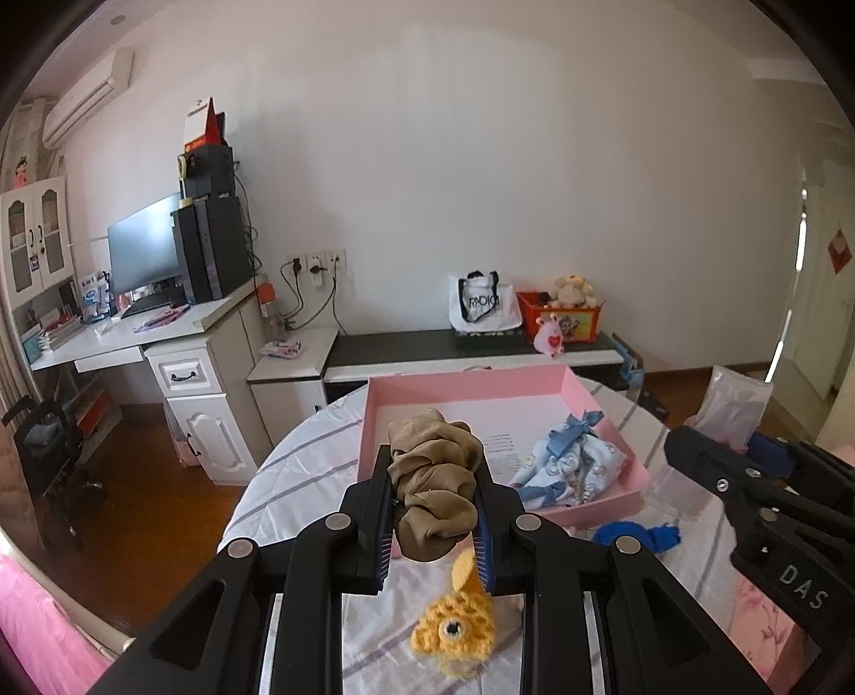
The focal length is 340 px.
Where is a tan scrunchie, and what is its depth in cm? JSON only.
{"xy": [437, 454], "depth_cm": 10.3}
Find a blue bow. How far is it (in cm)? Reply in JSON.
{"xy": [559, 440], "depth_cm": 32.1}
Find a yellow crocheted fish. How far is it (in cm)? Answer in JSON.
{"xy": [455, 628], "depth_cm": 19.1}
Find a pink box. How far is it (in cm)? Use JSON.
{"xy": [512, 409], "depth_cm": 46.1}
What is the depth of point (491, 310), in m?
1.36
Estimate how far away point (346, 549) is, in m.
0.07
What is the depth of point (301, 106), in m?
0.99
